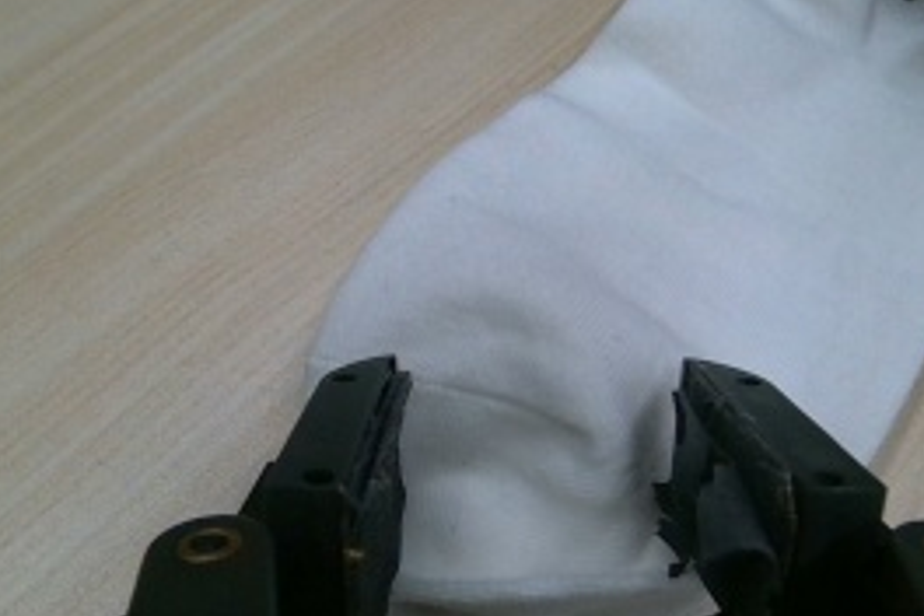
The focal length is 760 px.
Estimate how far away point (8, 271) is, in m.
0.128
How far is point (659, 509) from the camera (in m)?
0.096
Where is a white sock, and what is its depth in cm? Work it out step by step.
Location: (726, 204)
Endpoints: (522, 105), (858, 457)
Size in the image = √((858 − 522)² + (457 − 105)²) = 487 px
Actual size ≈ 7.9 cm
Distance from the camera = focal length × actual size / size in the image = 760 × 7.9 / 487 = 12.3 cm
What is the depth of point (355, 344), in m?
0.103
